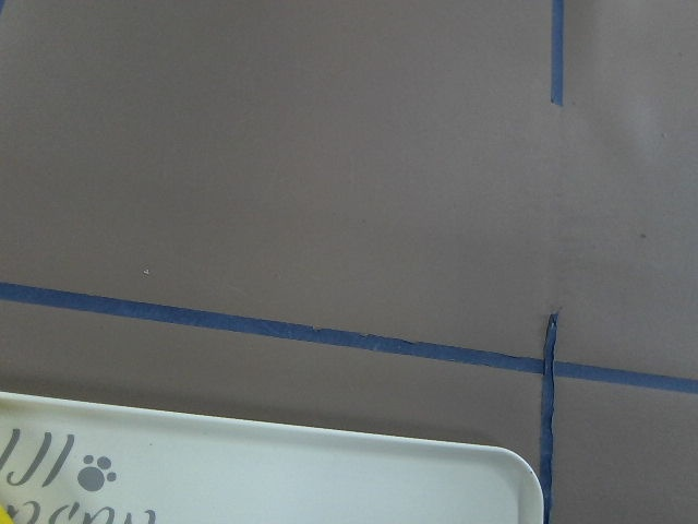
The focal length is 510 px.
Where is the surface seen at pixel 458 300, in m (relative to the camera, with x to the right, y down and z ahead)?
(0.075, 0.025, 0.350)

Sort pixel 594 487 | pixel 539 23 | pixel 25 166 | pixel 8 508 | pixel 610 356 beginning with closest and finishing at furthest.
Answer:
pixel 8 508
pixel 25 166
pixel 594 487
pixel 610 356
pixel 539 23

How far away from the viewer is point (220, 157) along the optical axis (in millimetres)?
336

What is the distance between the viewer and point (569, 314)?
1.200ft

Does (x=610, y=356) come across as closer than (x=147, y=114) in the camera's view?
No

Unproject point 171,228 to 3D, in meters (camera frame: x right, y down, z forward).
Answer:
(-0.112, -0.023, 0.320)

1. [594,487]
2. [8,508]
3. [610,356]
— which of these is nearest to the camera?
[8,508]

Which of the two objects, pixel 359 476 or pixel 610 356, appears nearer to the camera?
pixel 359 476

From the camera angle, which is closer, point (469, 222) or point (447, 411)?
point (447, 411)

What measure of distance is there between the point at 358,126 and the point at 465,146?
8.1cm

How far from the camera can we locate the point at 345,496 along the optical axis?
30.6 cm

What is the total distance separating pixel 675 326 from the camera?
0.382m

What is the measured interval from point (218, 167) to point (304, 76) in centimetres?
9.2

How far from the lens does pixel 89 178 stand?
12.45 inches

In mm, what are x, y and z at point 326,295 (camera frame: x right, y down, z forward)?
(-15, 20, 332)

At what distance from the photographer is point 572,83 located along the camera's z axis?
0.408 m

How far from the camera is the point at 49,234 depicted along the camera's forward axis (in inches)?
11.99

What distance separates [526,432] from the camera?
1.118 feet

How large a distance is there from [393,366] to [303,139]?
166 millimetres

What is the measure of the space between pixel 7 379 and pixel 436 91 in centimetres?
33.7

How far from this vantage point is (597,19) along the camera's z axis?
42.7 centimetres

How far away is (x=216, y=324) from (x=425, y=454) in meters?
0.155

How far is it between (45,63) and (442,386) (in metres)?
0.332
